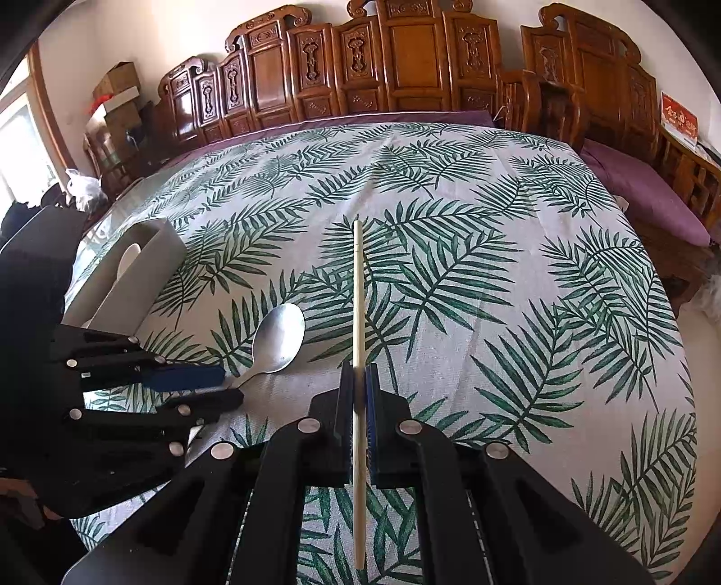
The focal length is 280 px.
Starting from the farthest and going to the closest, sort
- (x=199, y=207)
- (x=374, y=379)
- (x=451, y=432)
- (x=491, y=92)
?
(x=491, y=92), (x=199, y=207), (x=451, y=432), (x=374, y=379)

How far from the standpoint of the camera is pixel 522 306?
17.8cm

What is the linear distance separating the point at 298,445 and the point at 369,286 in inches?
6.14

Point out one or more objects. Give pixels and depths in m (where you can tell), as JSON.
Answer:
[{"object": "white spoon", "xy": [126, 260]}, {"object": "pale chopstick", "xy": [358, 292], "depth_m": 0.148}, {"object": "grey-white utensil holder", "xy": [152, 252], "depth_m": 0.240}]

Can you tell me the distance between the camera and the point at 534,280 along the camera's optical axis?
0.624 ft

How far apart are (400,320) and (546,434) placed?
0.12m

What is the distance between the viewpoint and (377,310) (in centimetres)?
19.8

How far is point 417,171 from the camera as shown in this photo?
0.32 m

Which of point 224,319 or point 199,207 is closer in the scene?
point 224,319

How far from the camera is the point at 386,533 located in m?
0.11

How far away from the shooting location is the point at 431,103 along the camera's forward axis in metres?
0.89

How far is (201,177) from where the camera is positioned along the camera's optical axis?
0.50 m

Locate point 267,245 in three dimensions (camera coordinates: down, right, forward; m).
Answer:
(-0.059, -0.093, 0.270)

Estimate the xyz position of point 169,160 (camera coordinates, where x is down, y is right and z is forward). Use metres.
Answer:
(-0.979, -1.294, 1.377)

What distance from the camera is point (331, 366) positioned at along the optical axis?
176mm

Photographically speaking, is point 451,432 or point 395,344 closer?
point 451,432

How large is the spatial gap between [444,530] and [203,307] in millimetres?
254

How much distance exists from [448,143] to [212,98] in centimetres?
154.1
